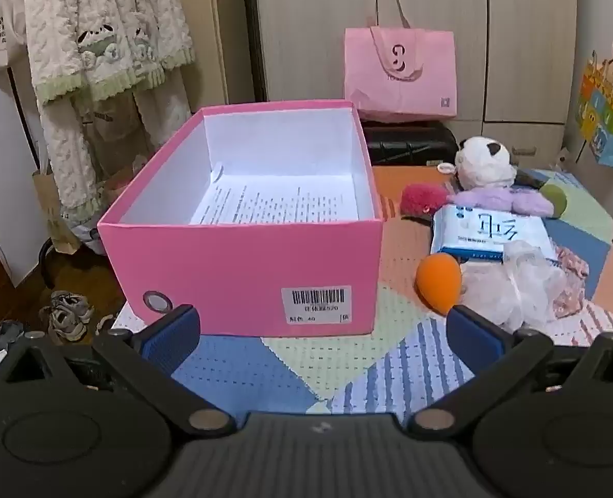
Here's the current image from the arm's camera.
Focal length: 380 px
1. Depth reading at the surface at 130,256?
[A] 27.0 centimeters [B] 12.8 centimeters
A
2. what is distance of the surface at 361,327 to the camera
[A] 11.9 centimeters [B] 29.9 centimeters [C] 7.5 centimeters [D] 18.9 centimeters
B
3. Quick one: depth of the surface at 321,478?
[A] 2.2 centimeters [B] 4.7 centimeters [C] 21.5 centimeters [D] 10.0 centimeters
B
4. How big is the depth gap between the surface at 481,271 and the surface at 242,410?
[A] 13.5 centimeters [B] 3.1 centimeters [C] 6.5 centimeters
C
